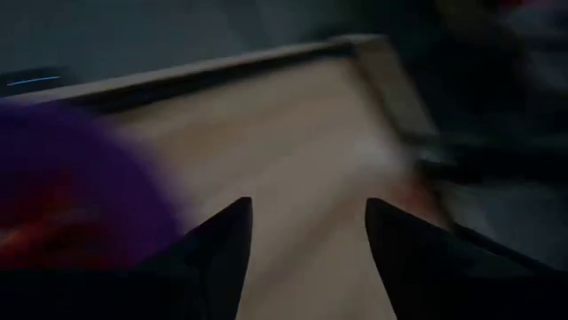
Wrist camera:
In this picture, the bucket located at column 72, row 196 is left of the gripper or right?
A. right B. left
B.
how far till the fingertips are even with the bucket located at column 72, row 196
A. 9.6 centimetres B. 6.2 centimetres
A.
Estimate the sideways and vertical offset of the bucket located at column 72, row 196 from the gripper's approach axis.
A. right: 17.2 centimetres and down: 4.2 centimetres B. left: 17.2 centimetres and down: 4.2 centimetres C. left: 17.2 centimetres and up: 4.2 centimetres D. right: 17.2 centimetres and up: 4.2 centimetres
B.
